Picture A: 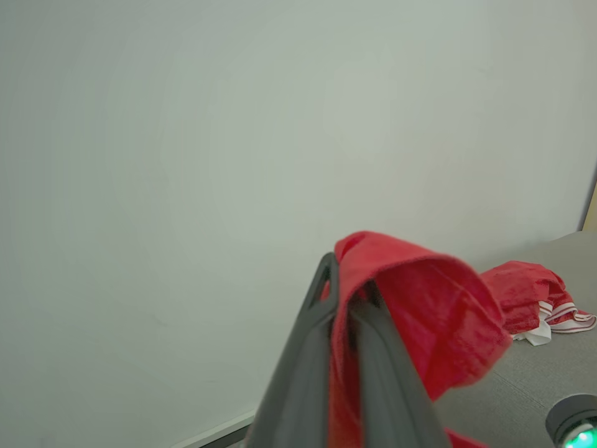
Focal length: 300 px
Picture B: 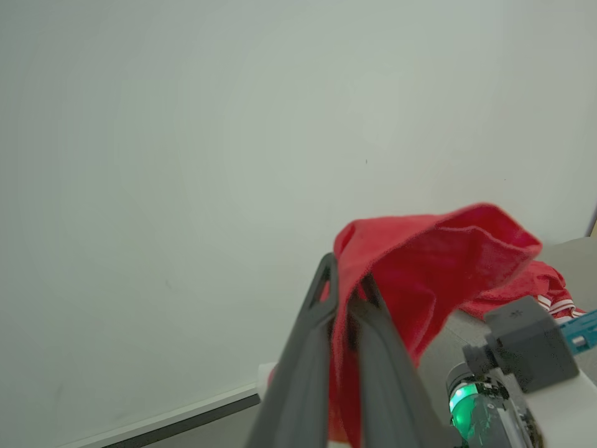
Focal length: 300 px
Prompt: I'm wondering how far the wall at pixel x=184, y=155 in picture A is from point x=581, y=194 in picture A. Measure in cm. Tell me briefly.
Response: Just about 171.1cm.

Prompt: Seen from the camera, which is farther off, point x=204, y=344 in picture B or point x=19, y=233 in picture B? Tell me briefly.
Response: Looks like point x=204, y=344 in picture B.

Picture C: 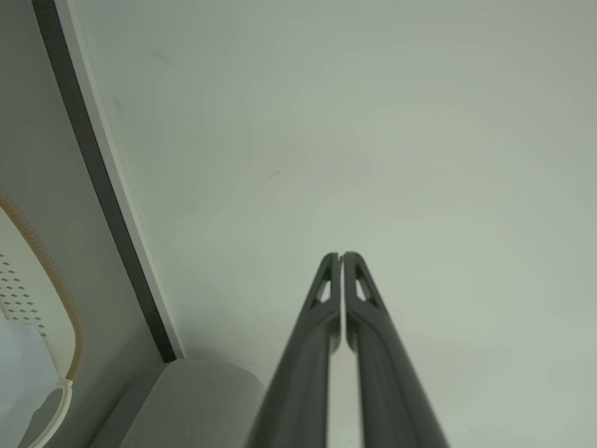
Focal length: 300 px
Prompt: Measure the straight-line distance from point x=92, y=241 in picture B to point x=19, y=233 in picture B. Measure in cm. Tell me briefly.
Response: Estimated: 8.7cm.

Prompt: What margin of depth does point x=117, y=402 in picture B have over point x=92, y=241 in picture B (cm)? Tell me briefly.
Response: 10.3cm more distance.

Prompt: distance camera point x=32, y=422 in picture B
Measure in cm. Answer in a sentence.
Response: I'd estimate 53.8cm.

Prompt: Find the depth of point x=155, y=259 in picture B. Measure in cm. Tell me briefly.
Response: 54.1cm or so.

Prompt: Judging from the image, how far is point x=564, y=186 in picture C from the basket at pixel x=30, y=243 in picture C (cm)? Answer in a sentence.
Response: They're about 85.6cm apart.

